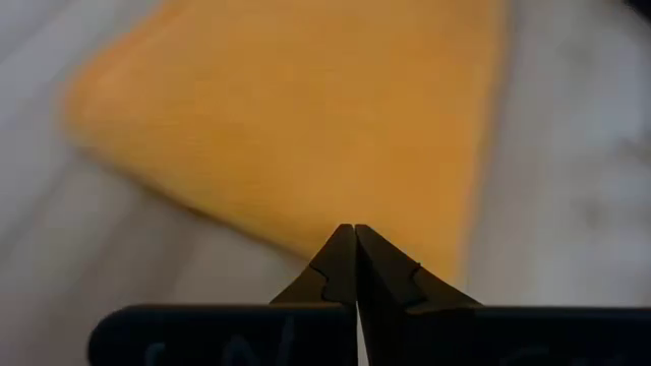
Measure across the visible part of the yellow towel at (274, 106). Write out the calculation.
Actual span ≈ 18.2 cm
Edges: (81, 73), (483, 142)
Span in pixels = √((483 − 81)² + (142 − 73)²) = 408 px
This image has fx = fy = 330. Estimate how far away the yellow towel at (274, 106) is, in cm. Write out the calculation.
Distance from the camera = focal length × actual span / span in pixels = 330 × 18.2 / 408 = 14.7 cm
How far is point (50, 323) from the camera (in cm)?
9.2
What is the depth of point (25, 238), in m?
0.095
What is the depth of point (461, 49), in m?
0.194
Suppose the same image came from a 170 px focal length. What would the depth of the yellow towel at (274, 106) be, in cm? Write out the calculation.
Distance from the camera = focal length × actual span / span in pixels = 170 × 18.2 / 408 = 7.6 cm
